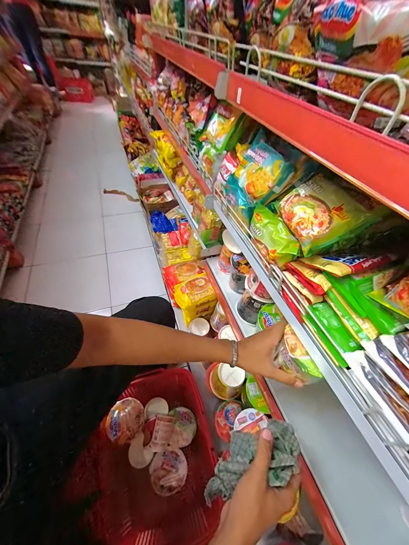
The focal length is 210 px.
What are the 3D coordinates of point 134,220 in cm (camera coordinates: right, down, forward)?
(-53.9, -40.2, 161.8)

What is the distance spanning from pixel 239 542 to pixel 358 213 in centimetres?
46.6

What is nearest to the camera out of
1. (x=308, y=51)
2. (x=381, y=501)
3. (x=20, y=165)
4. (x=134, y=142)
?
(x=308, y=51)

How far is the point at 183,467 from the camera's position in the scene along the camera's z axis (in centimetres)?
63.4

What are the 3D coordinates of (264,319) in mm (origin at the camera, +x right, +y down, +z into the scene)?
(149, 116, 522)

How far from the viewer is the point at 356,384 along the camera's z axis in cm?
27.9

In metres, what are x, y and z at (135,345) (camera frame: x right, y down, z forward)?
(-0.122, 0.130, 0.374)

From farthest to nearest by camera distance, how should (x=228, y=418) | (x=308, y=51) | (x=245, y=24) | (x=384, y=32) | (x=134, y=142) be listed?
(x=134, y=142) → (x=228, y=418) → (x=245, y=24) → (x=308, y=51) → (x=384, y=32)

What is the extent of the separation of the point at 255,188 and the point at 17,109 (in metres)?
2.358

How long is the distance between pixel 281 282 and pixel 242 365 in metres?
0.176

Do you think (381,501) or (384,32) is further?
(381,501)

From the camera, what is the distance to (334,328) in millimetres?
308

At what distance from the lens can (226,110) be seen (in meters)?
0.530

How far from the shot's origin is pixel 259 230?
15.72 inches

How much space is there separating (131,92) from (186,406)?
2.418 metres

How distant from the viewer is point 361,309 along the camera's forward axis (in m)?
0.294

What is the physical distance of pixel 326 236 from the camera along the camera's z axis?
328 millimetres

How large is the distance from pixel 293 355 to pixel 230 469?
20.5 centimetres

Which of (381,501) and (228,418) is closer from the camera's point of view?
(381,501)

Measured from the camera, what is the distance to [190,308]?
734 millimetres

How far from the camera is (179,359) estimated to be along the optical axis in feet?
1.318

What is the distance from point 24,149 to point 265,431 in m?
2.055

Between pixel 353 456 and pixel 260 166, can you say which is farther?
pixel 353 456
